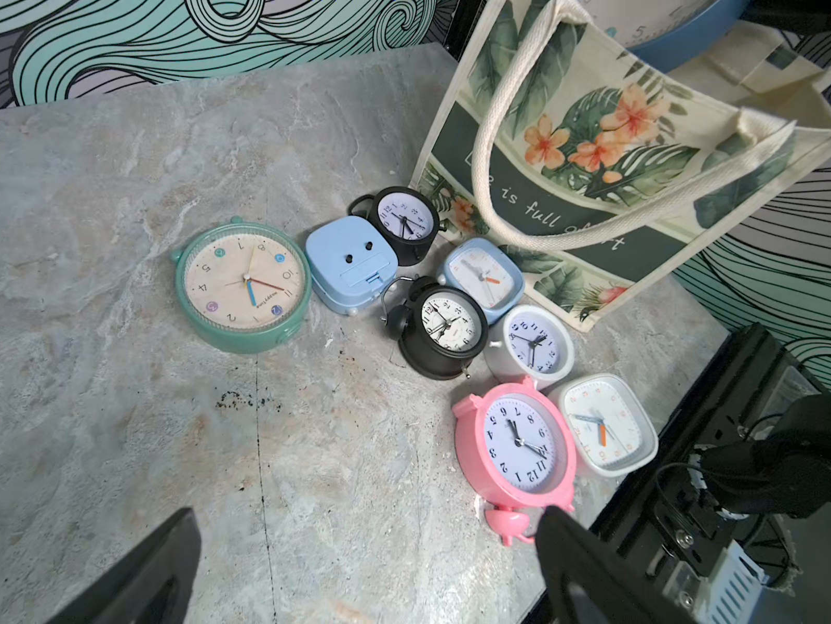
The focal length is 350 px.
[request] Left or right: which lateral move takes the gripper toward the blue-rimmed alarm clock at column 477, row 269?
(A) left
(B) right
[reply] B
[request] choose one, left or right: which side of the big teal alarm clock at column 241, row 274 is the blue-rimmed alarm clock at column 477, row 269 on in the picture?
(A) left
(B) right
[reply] B
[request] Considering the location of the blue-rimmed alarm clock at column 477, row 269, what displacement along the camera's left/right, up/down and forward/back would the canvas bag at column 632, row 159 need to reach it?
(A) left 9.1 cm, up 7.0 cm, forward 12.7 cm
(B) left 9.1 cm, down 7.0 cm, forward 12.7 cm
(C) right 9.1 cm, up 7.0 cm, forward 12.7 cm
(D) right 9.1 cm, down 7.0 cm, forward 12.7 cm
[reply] B
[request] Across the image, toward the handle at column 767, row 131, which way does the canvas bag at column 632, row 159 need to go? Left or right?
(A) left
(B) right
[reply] B
